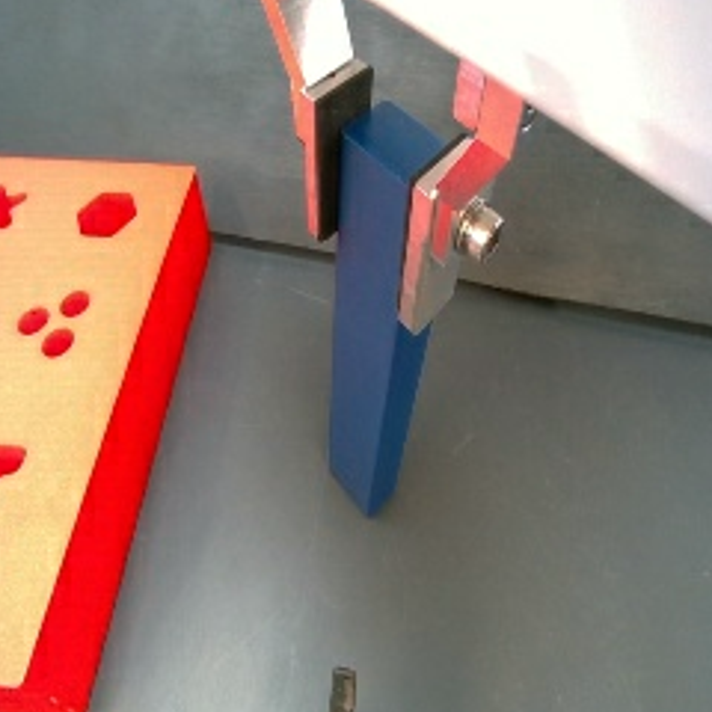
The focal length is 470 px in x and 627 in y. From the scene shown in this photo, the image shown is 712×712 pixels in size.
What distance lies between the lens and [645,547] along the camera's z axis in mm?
234

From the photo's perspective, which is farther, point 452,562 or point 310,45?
point 452,562

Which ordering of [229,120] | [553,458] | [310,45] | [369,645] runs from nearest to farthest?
1. [310,45]
2. [369,645]
3. [553,458]
4. [229,120]

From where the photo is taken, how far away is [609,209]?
296mm

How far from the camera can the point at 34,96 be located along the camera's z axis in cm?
34.1

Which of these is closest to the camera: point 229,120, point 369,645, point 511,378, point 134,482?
point 369,645

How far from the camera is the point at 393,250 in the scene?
0.458ft

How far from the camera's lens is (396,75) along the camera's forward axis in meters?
0.303

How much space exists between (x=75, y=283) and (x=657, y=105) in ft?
0.869

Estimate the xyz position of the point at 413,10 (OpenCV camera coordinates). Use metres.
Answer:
(0.010, -0.046, 0.082)

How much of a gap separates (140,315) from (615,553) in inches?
10.04

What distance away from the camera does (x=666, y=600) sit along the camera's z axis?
221 millimetres

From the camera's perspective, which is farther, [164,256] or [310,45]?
[164,256]

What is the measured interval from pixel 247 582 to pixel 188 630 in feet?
0.098

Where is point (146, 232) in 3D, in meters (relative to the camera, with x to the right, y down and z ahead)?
(-0.122, -0.054, 0.266)

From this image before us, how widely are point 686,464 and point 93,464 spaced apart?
0.987 feet

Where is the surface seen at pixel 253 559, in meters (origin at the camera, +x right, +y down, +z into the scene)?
(-0.050, 0.075, 0.227)

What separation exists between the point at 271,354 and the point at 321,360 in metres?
0.032

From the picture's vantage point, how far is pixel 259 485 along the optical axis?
246mm

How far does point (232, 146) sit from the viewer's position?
324 mm

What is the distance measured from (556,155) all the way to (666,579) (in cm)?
19.2

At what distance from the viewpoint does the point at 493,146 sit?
102 millimetres

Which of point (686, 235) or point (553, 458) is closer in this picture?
point (553, 458)
